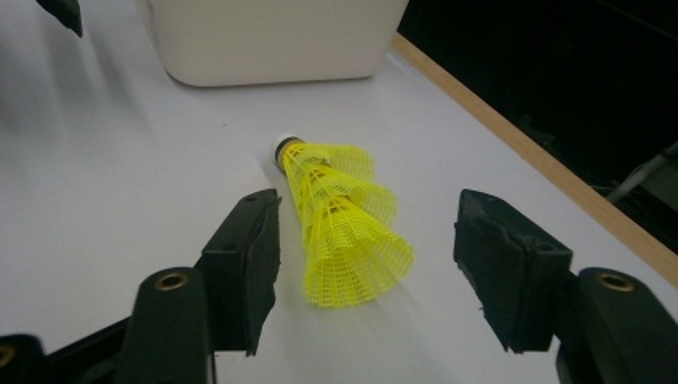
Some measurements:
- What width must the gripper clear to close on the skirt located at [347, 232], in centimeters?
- Roughly 6.3 cm.
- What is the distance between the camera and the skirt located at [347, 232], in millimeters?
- About 192 mm from the camera.
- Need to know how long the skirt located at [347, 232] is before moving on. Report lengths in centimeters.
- Somewhere around 10.4 cm.
